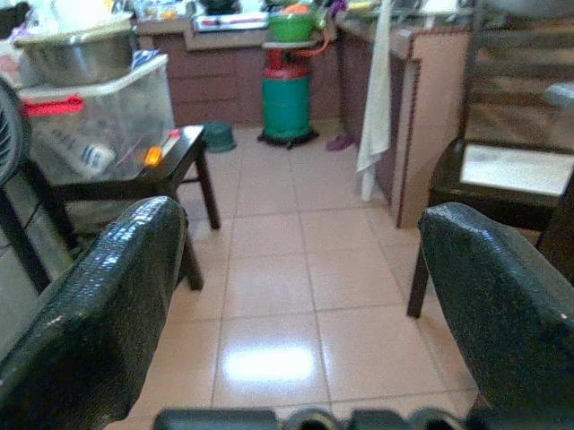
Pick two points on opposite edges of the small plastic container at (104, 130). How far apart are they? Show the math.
True span: about 24.1 cm
Edge pixels: (93, 85), (117, 179)
Span in pixels = sqrt((117 - 93)^2 + (179 - 85)^2) = 97 px
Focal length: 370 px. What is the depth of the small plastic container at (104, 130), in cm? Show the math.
Depth = focal length * true span / span in pixels = 370 * 24.1 / 97 = 91.9 cm
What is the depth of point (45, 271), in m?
0.835
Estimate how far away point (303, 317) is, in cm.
106.6
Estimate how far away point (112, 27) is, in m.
0.852
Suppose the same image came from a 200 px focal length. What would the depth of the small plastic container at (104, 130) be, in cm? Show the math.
Depth = focal length * true span / span in pixels = 200 * 24.1 / 97 = 49.7 cm
